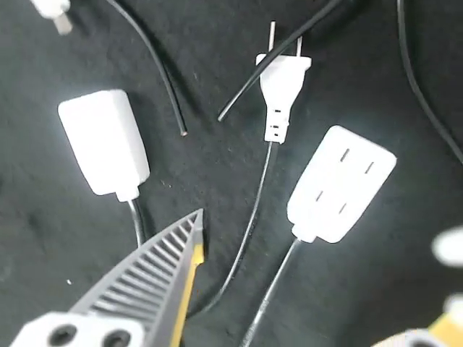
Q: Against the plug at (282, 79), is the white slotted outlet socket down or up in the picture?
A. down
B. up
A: A
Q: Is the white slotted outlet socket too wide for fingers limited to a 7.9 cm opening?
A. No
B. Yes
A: A
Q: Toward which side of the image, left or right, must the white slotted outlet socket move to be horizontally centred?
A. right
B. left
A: B
